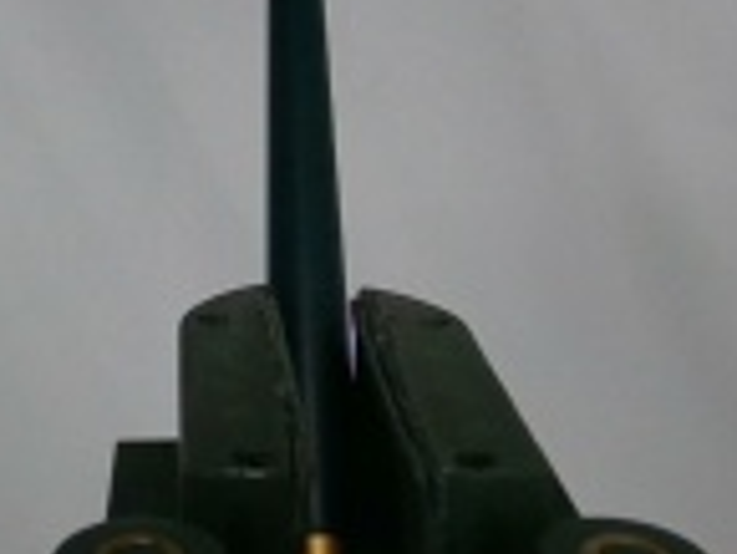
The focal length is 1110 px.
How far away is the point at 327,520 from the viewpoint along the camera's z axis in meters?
0.088

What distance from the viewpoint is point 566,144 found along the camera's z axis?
24.8cm

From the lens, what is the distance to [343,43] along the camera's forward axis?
249 mm

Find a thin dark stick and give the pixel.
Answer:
(302,33)

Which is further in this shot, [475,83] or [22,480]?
[475,83]

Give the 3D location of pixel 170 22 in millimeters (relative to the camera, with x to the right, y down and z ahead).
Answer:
(-45, -57, 246)

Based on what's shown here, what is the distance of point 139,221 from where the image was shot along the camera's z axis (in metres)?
0.232

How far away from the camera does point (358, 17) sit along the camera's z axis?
25.1 cm

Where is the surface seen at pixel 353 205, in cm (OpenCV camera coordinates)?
(-0.4, -1.5, 23.9)

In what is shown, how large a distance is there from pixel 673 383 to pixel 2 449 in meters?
0.138

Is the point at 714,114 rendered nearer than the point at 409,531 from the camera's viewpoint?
No

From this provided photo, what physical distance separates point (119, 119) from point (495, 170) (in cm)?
8.2

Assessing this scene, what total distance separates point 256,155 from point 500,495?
0.569 ft

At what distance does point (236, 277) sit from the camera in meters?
0.232

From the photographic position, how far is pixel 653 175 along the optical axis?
0.814 ft

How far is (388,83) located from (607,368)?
7.7 cm

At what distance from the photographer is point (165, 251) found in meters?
0.231

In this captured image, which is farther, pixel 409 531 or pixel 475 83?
pixel 475 83
